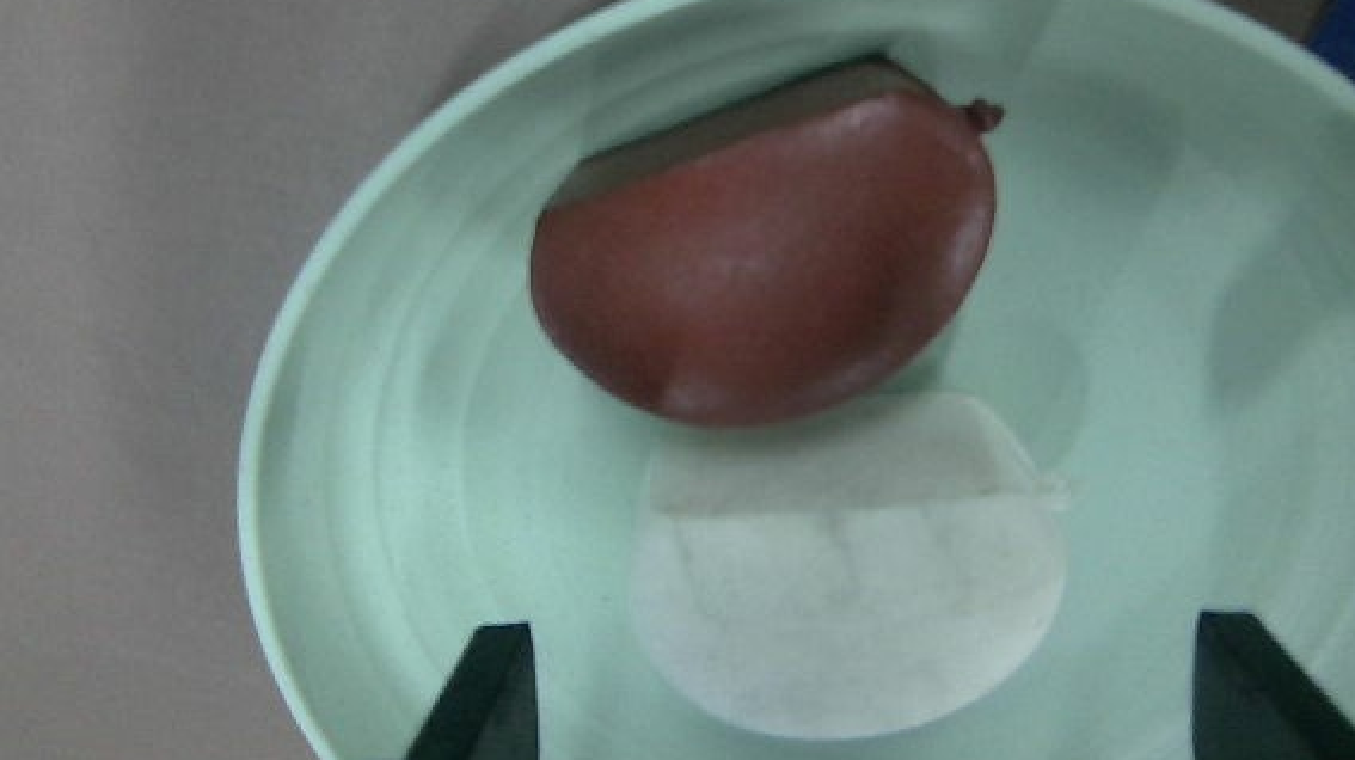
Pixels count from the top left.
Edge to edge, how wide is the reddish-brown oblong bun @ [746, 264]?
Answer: Close to 4.2 centimeters.
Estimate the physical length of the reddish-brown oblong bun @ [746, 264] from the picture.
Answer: Around 6.2 centimeters, longest side.
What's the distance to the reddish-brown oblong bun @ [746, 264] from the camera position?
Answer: It's 13.9 centimeters away.
